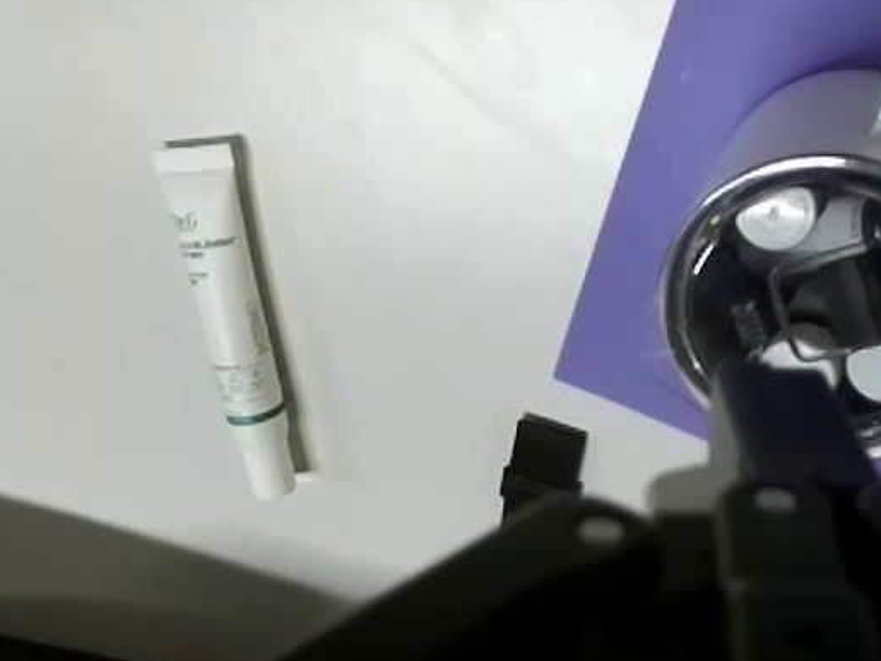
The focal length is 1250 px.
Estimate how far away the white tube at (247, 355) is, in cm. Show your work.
True size: about 14.4 cm
Endpoints: (189, 144), (286, 493)
Size in the image = sqrt((286 - 189)^2 + (493 - 144)^2) = 362 px
Depth = focal length * true size / size in the image = 1250 * 14.4 / 362 = 49.7 cm
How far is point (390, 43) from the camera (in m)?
0.43
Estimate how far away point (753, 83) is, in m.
0.40
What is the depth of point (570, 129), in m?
0.43
